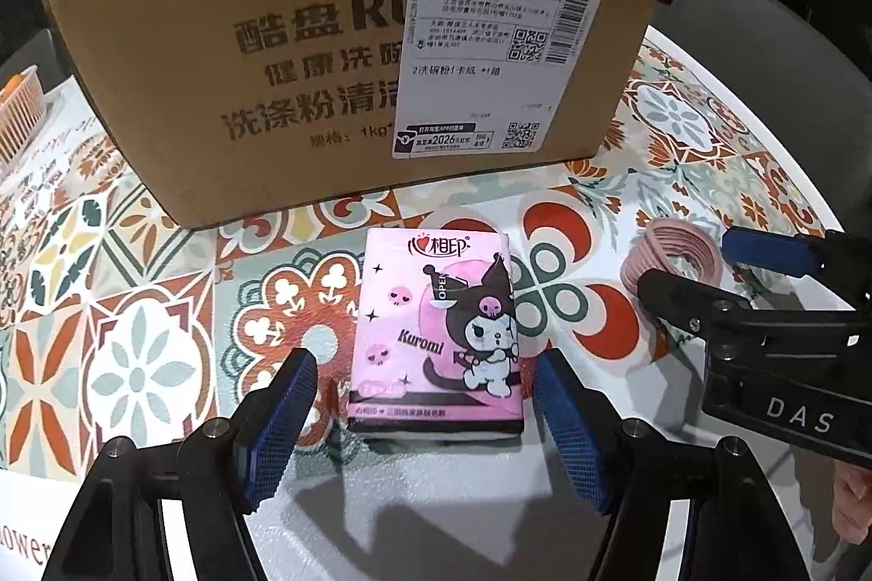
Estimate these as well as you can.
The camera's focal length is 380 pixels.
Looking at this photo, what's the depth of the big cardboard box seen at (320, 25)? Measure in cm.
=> 9.8cm
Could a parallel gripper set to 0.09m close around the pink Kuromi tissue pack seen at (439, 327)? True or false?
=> true
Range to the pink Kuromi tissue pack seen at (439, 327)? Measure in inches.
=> 4.3in
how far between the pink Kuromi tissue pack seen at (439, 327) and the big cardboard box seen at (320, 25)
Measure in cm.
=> 10.0cm
